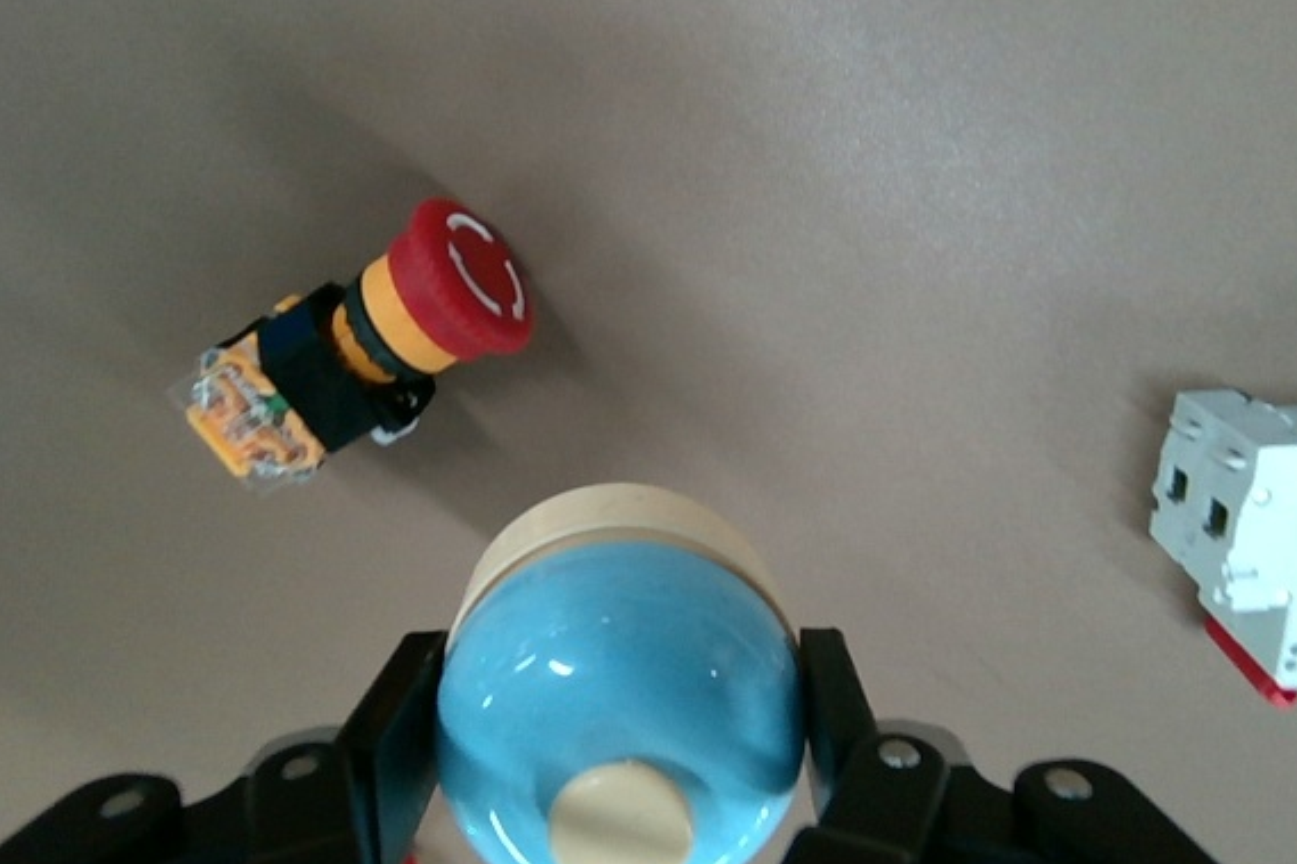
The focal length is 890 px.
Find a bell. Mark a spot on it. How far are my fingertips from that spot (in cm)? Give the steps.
Where the fingertips would meet: pixel (621, 666), depth ≈ 16.4 cm
Bell: pixel (621, 675), depth ≈ 12.2 cm
Ahead = object depth − fingertip depth = 12.2 − 16.4 = -4.2 cm
Right of the fingertips ≈ 0.3 cm
Down from the fingertips ≈ -1.4 cm
Distance = √(ahead² + right² + down²) = √((-4.2)² + 0.3² + (-1.4)²) = 4.4 cm
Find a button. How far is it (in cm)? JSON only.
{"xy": [436, 308], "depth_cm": 18.3}
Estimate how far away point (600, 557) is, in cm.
13.4
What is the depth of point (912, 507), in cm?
23.6
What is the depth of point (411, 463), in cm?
23.1
